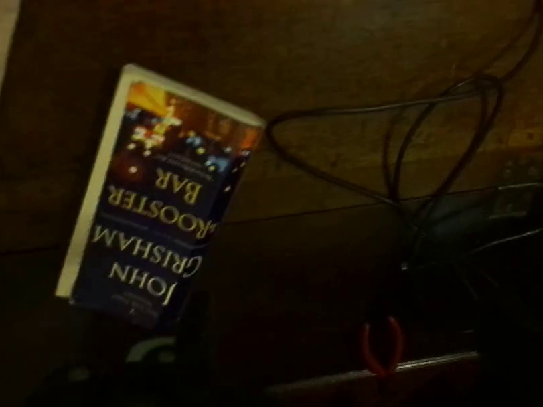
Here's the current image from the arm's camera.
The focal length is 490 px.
breadth of the paperback book ... 9.9 centimeters.
the paperback book camera distance ... 36.3 centimeters.
